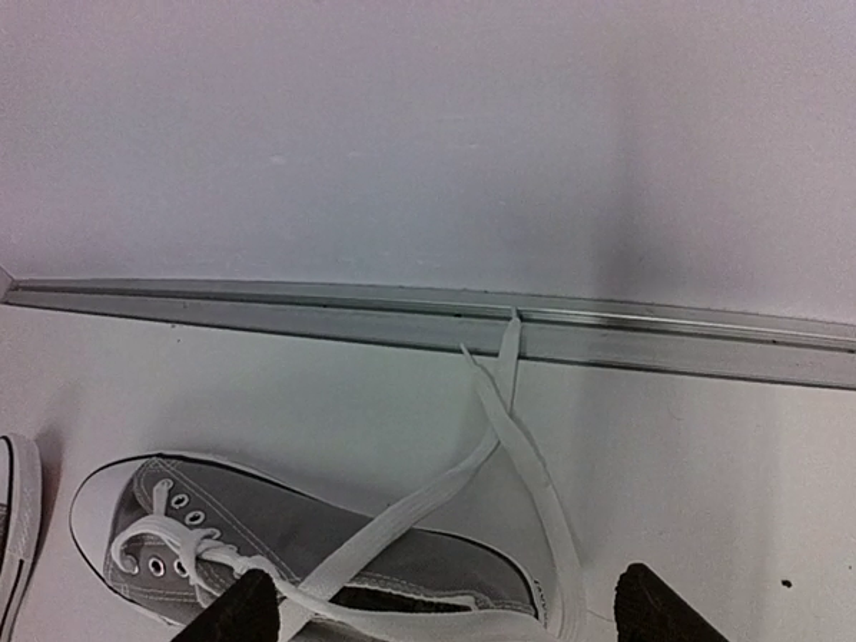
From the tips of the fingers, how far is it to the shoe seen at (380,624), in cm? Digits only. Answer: 3.1
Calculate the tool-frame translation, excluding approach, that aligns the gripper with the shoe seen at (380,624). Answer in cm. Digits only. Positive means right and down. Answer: [-1.9, 2.4]
